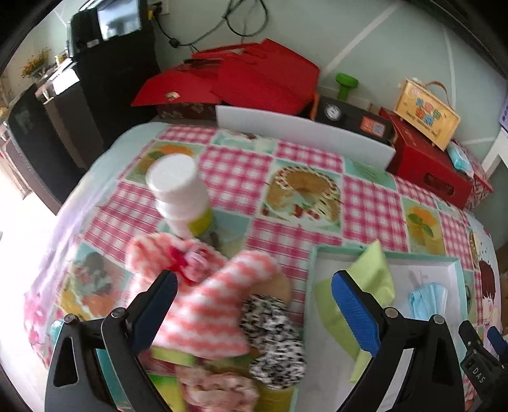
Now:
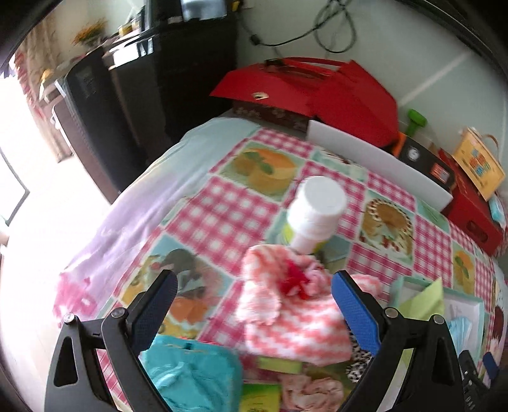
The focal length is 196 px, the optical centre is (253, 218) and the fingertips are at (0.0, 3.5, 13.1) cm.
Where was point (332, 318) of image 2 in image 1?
[201, 303]
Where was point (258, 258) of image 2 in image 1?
[139, 248]
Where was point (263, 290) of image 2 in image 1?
[142, 279]
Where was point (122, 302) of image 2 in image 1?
[61, 308]
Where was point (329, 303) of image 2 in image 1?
[202, 287]
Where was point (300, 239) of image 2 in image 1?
[170, 222]
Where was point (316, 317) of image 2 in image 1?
[185, 302]
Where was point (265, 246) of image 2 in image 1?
[148, 236]
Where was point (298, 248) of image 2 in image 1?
[179, 233]
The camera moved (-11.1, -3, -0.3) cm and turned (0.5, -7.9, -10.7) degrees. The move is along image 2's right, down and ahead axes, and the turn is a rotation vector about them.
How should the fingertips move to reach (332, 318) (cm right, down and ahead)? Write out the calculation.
Same point in image 1: (201, 303)
Lens distortion: too large to triangulate
Estimated depth ≈ 15.3 cm
Right of the camera ≈ 7.4 cm
Down from the camera ≈ 9.3 cm
Offset = (right, down, depth) − fingertips = (7.4, 9.3, 15.3) − (0.0, 3.5, 13.1) = (7.4, 5.8, 2.2) cm
Between the fingers? no
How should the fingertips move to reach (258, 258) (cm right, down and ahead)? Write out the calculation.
Same point in image 1: (139, 248)
Lens distortion: too large to triangulate
Estimated depth ≈ 20.9 cm
Right of the camera ≈ 0.6 cm
Down from the camera ≈ 4.4 cm
Offset = (right, down, depth) − fingertips = (0.6, 4.4, 20.9) − (0.0, 3.5, 13.1) = (0.6, 0.9, 7.8) cm
Between the fingers? no
